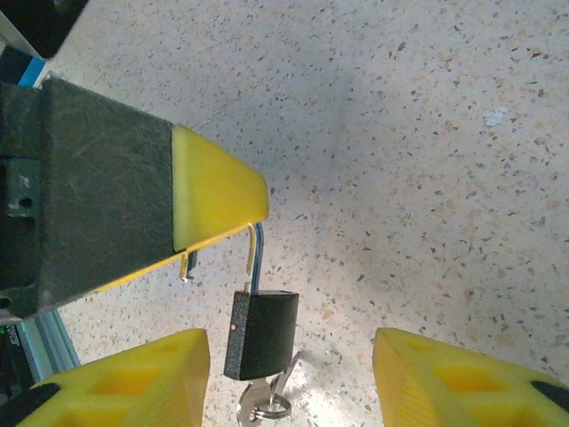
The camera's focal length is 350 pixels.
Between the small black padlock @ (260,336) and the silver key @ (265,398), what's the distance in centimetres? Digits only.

3.6

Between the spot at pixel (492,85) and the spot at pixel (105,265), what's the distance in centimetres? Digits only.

17.4

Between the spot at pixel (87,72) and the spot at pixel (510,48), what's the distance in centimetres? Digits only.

37.2

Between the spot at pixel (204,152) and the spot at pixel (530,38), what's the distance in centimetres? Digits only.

15.7

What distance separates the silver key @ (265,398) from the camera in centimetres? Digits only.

13.1

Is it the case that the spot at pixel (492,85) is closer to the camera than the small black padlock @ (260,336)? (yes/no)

no

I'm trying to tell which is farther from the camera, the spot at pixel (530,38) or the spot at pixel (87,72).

spot at pixel (87,72)

